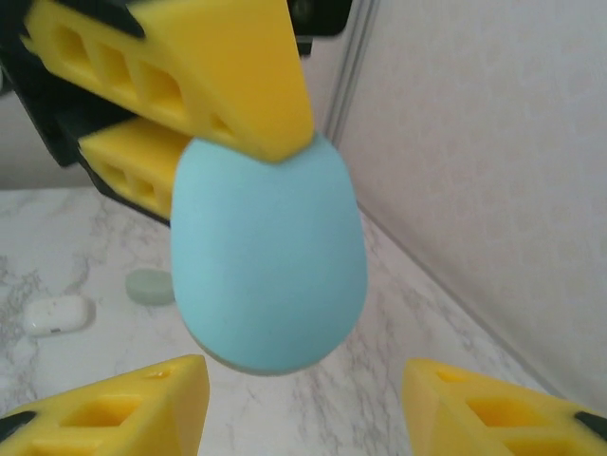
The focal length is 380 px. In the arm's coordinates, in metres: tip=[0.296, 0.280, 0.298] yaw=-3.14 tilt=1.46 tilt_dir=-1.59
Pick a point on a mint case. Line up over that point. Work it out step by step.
Mint case: pixel (150, 285)
Spot straight below the gripper: (305, 373)
Gap right in the picture ≈ -0.135 m
Gap up in the picture ≈ 0.285 m
Picture right, in the arm's axes = (cos(yaw), sin(yaw)) = (cos(-3.14), sin(-3.14)) = (-1.000, -0.002)
Picture up, in the arm's axes = (-sin(yaw), cos(yaw)) = (0.002, -1.000)
Move = gap right * picture right + gap up * picture up = -0.135 * (-1.000, -0.002) + 0.285 * (0.002, -1.000) = (0.136, -0.285) m
New position = tip + move = (0.296, 0.280) + (0.136, -0.285) = (0.432, -0.005) m
Length of the move = sqrt(0.136^2 + (-0.285)^2) = 0.316 m
Lined up already (within 0.02 m)? 0.316 >= 0.02, so no
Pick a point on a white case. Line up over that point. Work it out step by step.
White case: pixel (56, 313)
Spot straight below the gripper: (305, 373)
Gap right in the picture ≈ -0.214 m
Gap up in the picture ≈ 0.225 m
Picture right, in the arm's axes = (cos(yaw), sin(yaw)) = (cos(-3.14), sin(-3.14)) = (-1.000, -0.002)
Picture up, in the arm's axes = (-sin(yaw), cos(yaw)) = (0.002, -1.000)
Move = gap right * picture right + gap up * picture up = -0.214 * (-1.000, -0.002) + 0.225 * (0.002, -1.000) = (0.214, -0.225) m
New position = tip + move = (0.296, 0.280) + (0.214, -0.225) = (0.510, 0.055) m
Length of the move = sqrt(0.214^2 + (-0.225)^2) = 0.311 m
Lined up already (within 0.02 m)? 0.311 >= 0.02, so no
